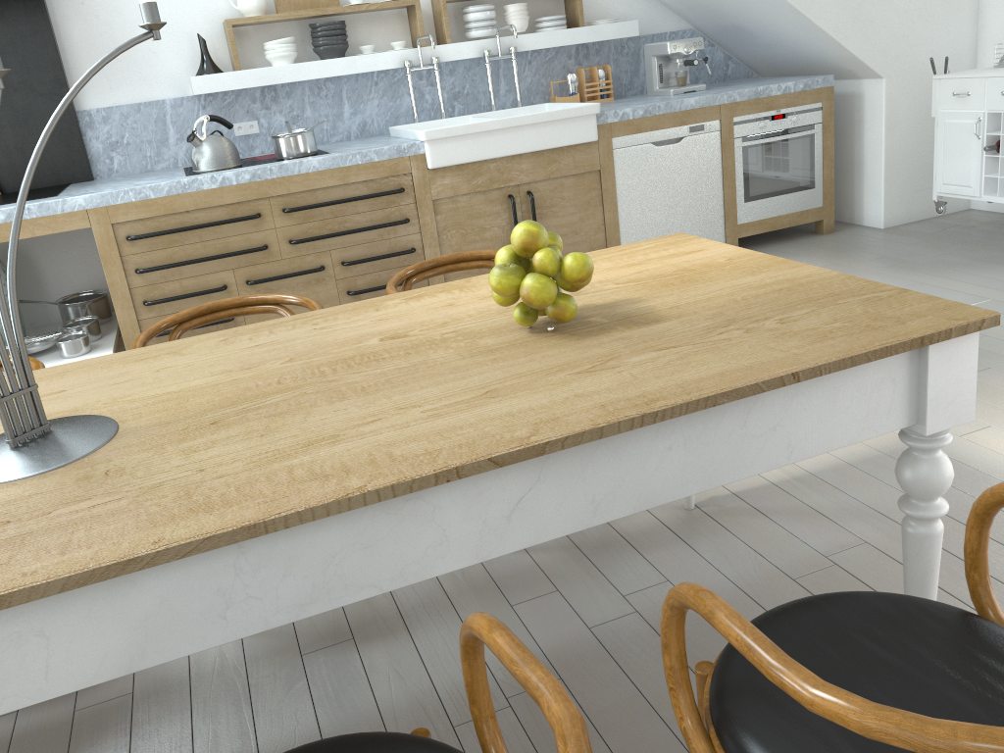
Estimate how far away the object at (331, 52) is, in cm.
496.6
